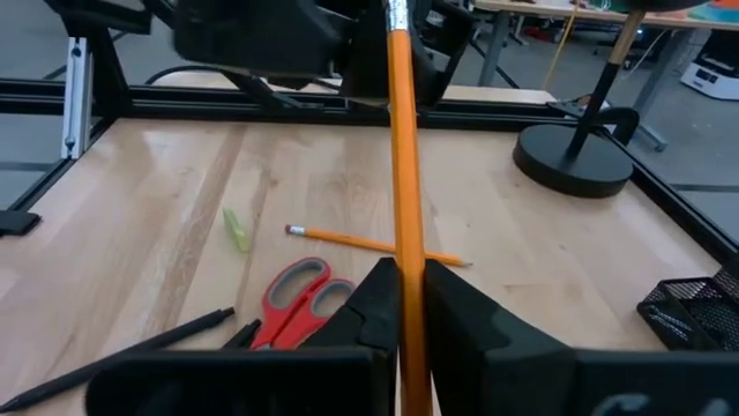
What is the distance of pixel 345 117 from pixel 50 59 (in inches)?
113.01

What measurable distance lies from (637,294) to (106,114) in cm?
67.5

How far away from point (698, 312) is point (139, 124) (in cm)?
68.0

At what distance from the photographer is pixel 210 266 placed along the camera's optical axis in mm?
337

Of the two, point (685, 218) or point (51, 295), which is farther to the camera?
point (685, 218)

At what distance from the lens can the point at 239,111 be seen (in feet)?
1.772

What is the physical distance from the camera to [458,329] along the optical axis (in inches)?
2.69

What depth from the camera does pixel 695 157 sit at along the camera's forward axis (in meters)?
2.335

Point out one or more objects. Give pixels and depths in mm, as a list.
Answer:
- small green scrap (237, 227): 352 mm

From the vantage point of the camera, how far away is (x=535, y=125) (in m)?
0.557

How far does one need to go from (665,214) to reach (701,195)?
2153 mm

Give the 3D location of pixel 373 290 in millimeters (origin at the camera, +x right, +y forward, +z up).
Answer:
(0, 81, -17)

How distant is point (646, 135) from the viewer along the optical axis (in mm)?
2482

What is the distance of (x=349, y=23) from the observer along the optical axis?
16.3 centimetres

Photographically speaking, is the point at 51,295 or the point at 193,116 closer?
the point at 51,295

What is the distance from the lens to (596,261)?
0.385 metres

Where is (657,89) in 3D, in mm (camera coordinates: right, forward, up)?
(1902, 2461, 801)

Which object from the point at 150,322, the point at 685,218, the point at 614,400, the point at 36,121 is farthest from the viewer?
the point at 36,121
